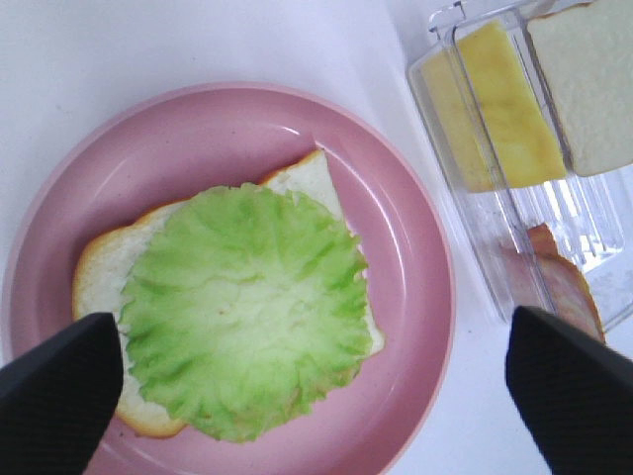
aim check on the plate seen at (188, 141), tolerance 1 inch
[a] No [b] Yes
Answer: [a]
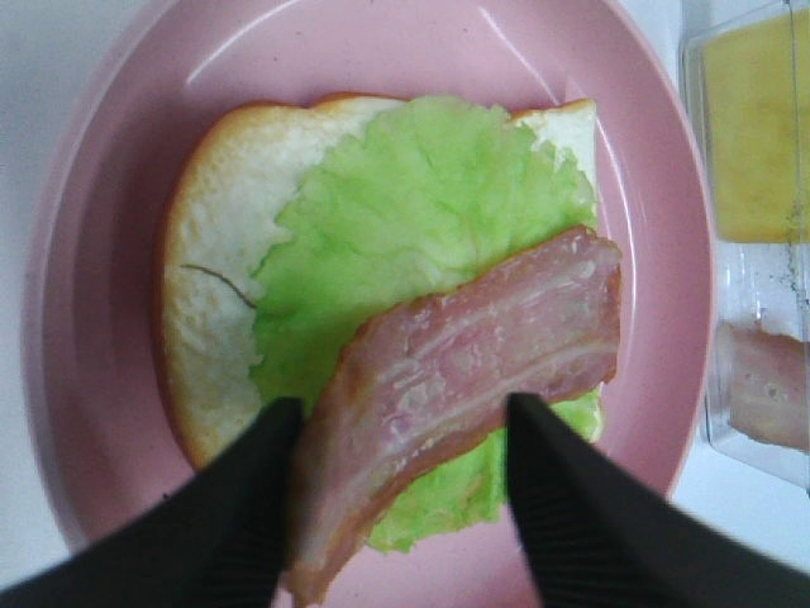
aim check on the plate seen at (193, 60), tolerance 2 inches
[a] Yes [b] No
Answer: [b]
